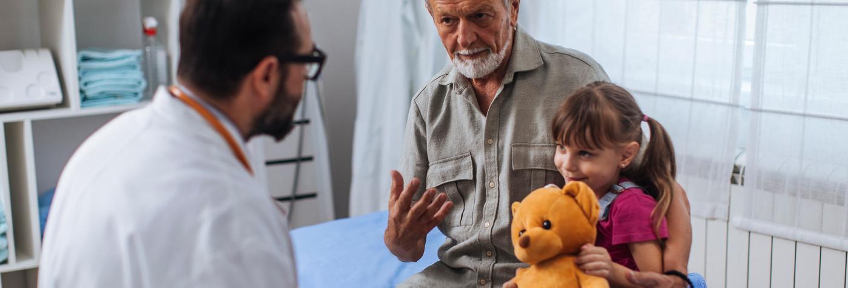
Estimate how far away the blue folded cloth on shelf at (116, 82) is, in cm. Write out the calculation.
Edges: (78, 80), (146, 80)
True size: about 21.9 cm
Size in pixels = 146 - 78 = 68 px
Focal length: about 790 px
Distance from the camera = focal length * true size / size in pixels = 790 * 21.9 / 68 = 254.4 cm
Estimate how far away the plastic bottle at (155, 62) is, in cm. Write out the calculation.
Edges: (148, 16), (150, 98)
True size: about 28.0 cm
Size in pixels = sqrt((150 - 148)^2 + (98 - 16)^2) = 82 px
Distance from the camera = focal length * true size / size in pixels = 790 * 28.0 / 82 = 269.8 cm
